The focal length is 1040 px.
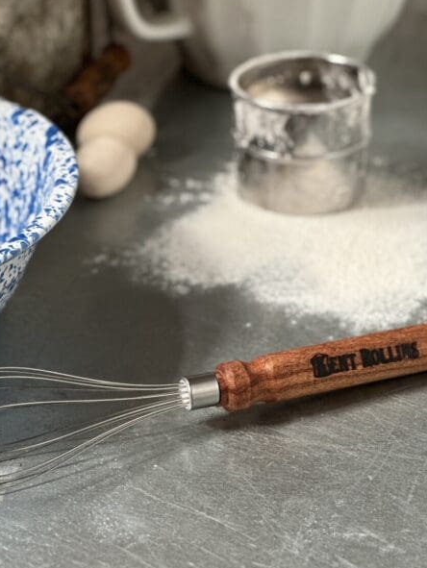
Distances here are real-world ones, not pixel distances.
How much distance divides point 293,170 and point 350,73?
0.32 feet

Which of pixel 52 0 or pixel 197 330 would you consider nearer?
pixel 197 330

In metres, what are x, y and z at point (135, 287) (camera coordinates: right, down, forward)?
(-0.05, 0.00, 0.64)

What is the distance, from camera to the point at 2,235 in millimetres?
641

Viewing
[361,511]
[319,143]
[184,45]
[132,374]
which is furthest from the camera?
[184,45]

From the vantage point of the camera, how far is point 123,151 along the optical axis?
0.73 metres

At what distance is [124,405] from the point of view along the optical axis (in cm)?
54

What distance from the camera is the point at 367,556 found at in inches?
18.0

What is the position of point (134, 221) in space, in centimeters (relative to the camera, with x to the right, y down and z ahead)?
(-5, -4, 71)

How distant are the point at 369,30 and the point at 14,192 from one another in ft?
1.17

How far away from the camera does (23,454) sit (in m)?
0.51

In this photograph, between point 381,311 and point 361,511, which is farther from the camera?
point 381,311

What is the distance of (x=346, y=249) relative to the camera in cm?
67

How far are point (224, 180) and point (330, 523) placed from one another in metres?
0.34

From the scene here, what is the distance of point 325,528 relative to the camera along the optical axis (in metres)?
0.47

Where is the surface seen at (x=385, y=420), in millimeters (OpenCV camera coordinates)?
(88, 70, 535)

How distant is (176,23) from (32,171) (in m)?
0.28

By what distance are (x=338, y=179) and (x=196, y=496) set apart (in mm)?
293

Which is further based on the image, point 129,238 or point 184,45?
point 184,45

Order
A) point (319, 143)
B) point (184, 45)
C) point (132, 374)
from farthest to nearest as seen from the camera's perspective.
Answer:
point (184, 45), point (319, 143), point (132, 374)

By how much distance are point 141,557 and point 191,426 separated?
91 mm

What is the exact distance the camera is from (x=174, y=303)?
0.63 m

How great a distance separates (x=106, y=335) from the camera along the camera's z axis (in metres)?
0.60
